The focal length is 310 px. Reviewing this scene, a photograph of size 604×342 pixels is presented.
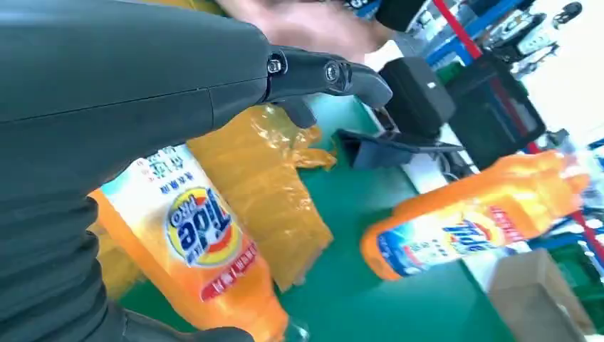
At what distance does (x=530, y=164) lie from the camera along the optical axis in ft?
1.278

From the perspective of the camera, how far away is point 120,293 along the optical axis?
235mm
